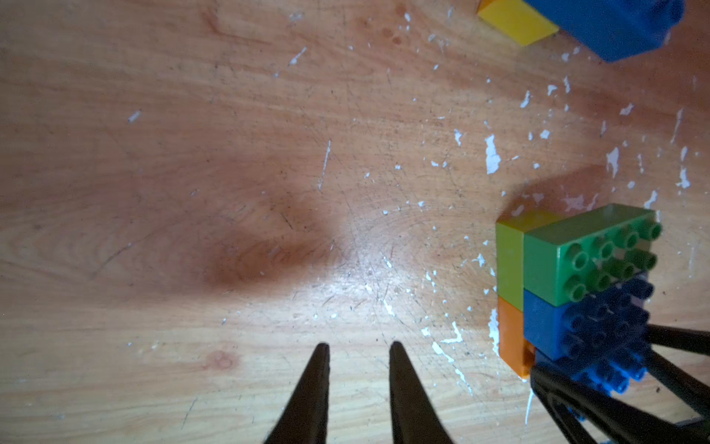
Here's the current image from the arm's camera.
Prompt: If someone viewed this photo upside down, would the orange brick at (516, 352) look higher than the lime brick at (511, 228) to them?
Response: yes

Prompt: If you cropped rows off the top of the photo one at a time, which of the lime brick at (511, 228) or the orange brick at (516, 352) would disappear first?
Response: the lime brick

